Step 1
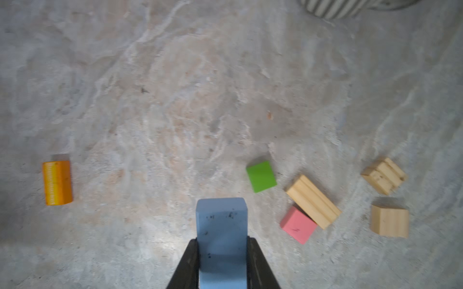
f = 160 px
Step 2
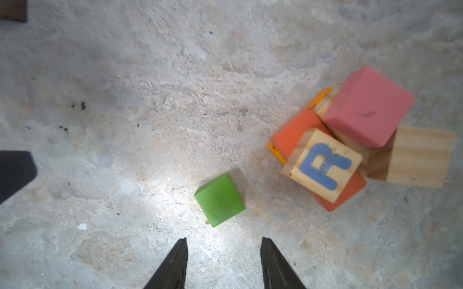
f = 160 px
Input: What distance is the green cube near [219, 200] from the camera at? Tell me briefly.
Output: Around 12.8 centimeters.
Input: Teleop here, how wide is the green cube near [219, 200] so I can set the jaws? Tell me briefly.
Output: 3.2 centimeters
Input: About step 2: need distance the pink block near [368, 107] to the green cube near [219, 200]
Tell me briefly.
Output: Close to 10.6 centimeters.
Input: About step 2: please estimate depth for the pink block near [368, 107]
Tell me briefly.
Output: 8.6 centimeters or so.
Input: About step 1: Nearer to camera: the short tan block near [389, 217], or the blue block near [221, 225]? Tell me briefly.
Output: Looks like the blue block.
